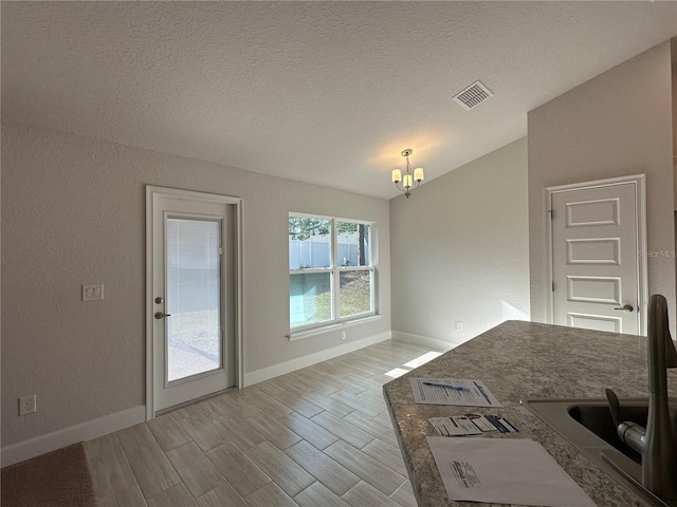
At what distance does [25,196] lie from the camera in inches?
80.2

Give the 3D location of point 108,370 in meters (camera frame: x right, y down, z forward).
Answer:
(-1.88, 0.96, 2.36)

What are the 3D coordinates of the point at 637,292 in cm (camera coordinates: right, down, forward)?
(249, 32, 240)

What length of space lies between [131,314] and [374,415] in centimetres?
229

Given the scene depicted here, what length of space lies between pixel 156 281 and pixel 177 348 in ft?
2.25

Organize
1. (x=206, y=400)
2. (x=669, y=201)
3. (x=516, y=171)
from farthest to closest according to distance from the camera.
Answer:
(x=516, y=171) > (x=206, y=400) > (x=669, y=201)

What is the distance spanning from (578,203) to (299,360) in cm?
343

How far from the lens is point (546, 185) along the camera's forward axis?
9.53 feet

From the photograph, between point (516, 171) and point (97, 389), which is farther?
point (516, 171)

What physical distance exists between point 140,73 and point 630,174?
12.4 ft

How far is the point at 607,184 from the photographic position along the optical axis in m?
2.55

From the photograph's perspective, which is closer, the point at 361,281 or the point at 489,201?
the point at 489,201

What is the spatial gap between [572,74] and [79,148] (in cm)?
416

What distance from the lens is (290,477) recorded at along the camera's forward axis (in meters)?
1.85

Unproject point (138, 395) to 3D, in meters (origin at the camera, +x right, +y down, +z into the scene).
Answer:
(-1.73, 1.23, 2.50)

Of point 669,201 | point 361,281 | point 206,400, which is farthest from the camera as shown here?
point 361,281

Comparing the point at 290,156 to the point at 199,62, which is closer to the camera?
the point at 199,62

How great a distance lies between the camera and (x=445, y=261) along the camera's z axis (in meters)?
4.30

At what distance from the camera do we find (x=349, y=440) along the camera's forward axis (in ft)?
7.28

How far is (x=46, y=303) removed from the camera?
6.92ft

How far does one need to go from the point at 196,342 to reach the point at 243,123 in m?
2.15

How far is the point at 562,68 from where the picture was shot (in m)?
2.44

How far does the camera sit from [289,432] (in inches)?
91.7
